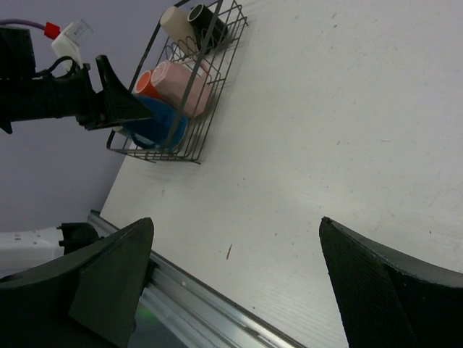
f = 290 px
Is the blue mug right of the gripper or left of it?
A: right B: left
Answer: B
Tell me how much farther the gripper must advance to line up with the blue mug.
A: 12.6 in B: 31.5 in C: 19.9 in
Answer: A
